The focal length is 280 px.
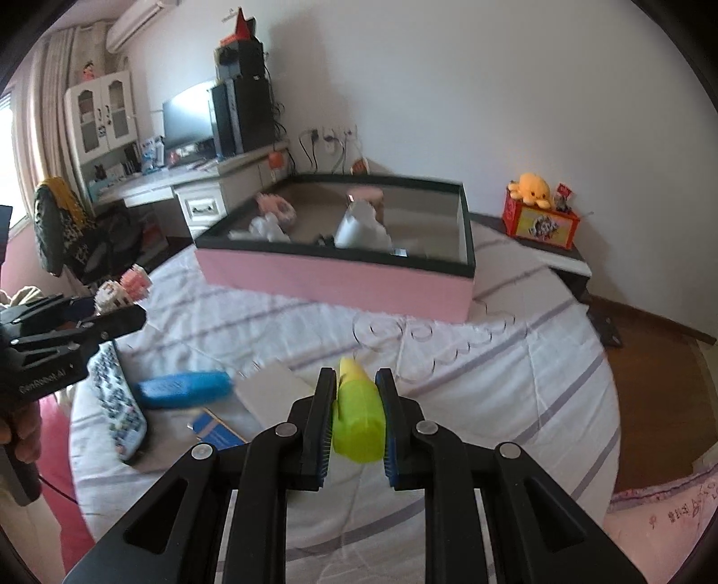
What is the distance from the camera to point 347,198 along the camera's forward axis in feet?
1.358

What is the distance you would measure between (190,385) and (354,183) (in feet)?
1.171

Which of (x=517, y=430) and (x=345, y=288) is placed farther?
(x=345, y=288)

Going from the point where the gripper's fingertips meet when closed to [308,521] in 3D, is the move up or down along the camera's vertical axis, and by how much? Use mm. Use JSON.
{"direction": "down", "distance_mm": 78}

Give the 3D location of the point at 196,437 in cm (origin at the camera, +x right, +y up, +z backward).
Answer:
(-10.5, -8.8, -15.0)

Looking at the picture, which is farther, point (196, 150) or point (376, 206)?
point (196, 150)

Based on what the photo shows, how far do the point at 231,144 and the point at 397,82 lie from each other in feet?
2.547

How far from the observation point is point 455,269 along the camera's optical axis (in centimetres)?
19.4

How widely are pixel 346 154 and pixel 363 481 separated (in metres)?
1.353

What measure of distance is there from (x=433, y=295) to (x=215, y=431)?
7.24 inches

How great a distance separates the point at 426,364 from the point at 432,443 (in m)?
0.129

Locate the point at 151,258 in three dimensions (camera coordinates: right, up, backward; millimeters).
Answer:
(-1709, 417, -1856)

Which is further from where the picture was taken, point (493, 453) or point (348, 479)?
point (348, 479)

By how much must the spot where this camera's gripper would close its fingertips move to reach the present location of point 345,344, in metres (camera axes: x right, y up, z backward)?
(-0.007, 0.008, -0.083)

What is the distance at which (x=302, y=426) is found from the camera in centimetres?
8.1

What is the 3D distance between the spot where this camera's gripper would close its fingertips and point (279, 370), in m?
0.066

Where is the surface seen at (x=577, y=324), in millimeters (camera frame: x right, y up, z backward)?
(220, -16, -206)

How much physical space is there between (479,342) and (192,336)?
0.248 metres

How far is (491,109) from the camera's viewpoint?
848mm

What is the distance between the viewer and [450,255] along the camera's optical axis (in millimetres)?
293

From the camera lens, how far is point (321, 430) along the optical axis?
0.074m

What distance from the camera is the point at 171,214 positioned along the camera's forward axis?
1813 millimetres

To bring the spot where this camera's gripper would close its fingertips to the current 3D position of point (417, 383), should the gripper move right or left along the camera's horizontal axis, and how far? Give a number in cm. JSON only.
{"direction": "right", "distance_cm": 4.2}

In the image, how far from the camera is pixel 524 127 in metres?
0.840

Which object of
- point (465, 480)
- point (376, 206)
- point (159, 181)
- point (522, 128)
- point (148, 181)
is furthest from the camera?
point (148, 181)

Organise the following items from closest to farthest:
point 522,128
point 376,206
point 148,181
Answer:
point 376,206 → point 522,128 → point 148,181

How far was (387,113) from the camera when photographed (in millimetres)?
1011
